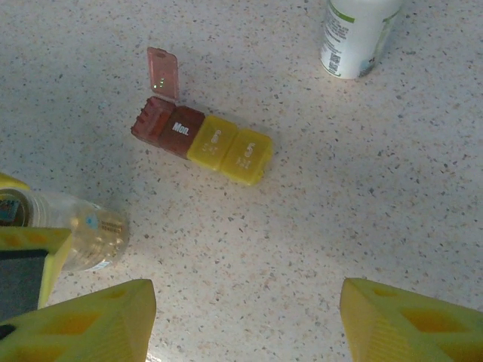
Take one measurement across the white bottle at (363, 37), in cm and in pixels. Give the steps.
Physical size: about 4.5 cm
Endpoints: (323, 34), (386, 40)
Apparent size = sqrt((386 - 323)^2 + (40 - 34)^2) = 63 px
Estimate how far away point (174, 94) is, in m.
0.24
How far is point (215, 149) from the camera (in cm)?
22.6
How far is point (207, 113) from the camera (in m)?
0.26
